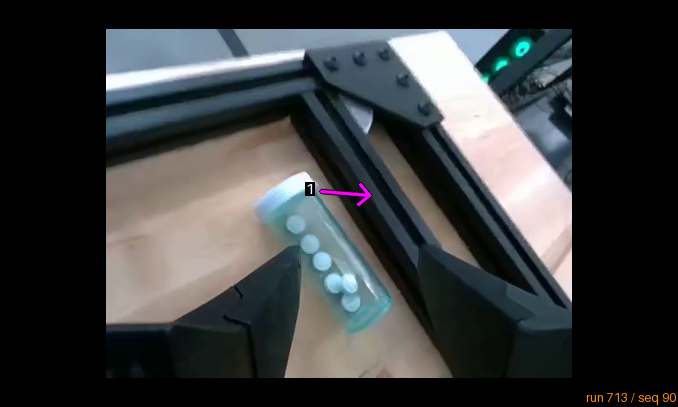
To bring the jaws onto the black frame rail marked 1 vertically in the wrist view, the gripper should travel 0.01m up.
